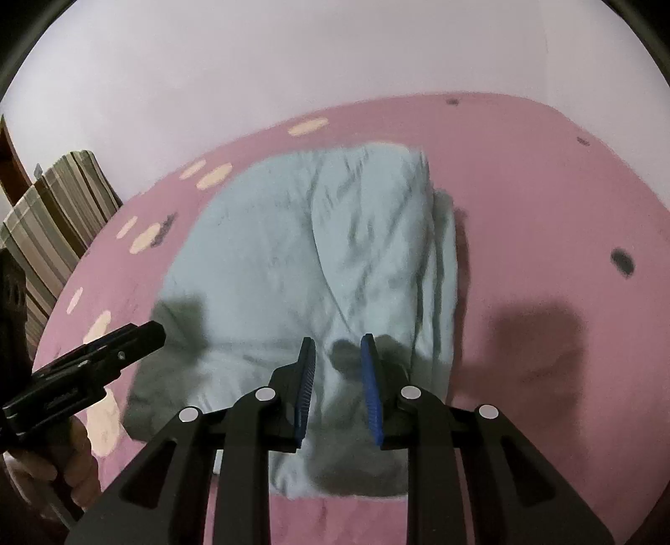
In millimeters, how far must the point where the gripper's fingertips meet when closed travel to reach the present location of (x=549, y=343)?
153

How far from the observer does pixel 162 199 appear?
1.952ft

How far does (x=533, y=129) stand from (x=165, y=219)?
85.5 centimetres

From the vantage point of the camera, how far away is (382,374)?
3.52 inches

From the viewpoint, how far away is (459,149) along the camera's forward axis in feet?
1.10

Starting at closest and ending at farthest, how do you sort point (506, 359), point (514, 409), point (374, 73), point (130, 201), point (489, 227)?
point (514, 409) < point (506, 359) < point (489, 227) < point (374, 73) < point (130, 201)

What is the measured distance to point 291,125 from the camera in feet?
2.01

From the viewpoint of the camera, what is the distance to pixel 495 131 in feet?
1.19

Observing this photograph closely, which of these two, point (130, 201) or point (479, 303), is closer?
point (479, 303)

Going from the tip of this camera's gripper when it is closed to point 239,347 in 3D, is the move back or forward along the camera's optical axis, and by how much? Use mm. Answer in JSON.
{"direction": "forward", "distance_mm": 34}

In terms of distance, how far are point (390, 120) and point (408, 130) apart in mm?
82

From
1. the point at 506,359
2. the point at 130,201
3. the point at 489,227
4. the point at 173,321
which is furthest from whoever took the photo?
the point at 130,201

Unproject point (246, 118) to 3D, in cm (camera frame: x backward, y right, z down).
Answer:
(-66.3, -30.2, -53.2)

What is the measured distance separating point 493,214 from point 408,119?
35.6 cm

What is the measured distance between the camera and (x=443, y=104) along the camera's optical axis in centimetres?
49.1

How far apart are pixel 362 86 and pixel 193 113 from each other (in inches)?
22.35

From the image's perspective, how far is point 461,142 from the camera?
0.35 metres

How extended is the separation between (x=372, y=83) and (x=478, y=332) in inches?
29.03

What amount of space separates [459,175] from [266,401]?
1.088 feet

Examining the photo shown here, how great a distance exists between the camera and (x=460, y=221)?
0.771ft

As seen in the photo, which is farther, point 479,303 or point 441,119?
point 441,119

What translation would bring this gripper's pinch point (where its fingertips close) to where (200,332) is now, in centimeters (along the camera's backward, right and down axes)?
(-4.4, -10.8, 0.2)

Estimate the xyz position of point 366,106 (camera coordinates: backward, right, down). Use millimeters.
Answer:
(-572, 70, -477)

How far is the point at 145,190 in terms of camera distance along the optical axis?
2.677ft

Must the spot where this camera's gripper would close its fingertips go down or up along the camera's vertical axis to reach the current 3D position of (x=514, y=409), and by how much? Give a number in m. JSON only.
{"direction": "down", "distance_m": 0.044}

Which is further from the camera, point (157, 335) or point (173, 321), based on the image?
point (173, 321)

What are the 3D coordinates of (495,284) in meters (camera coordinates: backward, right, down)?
(-0.182, 0.127, 0.001)
